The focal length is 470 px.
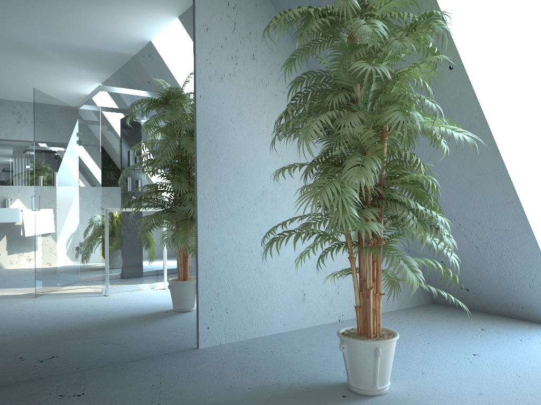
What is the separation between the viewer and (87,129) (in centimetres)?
252

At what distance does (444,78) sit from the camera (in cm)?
264

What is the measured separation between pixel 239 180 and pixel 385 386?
1513 mm

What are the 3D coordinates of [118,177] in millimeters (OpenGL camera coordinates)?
(-844, 136, -2603)

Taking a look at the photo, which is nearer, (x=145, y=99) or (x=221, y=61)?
(x=145, y=99)

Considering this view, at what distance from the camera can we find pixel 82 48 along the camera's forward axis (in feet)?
8.23

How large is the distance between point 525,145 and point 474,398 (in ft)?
5.22

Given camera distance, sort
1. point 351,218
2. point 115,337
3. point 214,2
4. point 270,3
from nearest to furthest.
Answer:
point 351,218
point 115,337
point 214,2
point 270,3

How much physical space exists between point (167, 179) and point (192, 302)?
30.0 inches

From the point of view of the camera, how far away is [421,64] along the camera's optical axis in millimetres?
1936

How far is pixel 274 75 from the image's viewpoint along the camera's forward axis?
3185 millimetres

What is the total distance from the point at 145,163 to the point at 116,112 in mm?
325

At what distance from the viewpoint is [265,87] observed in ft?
10.3

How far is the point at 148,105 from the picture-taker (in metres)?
2.71

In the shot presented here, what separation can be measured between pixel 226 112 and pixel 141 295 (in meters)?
1.23

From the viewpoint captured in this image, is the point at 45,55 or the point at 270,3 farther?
the point at 270,3

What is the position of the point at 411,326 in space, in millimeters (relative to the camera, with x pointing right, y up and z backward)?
(994, -874, -3307)

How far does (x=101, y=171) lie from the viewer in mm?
2553

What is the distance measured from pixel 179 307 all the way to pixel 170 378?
52cm

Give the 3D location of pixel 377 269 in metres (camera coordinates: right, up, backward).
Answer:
(0.49, -0.31, -2.15)

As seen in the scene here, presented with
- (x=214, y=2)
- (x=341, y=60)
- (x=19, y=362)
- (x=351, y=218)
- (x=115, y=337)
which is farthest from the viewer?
(x=214, y=2)

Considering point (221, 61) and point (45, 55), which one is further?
point (221, 61)

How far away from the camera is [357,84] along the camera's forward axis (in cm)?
218
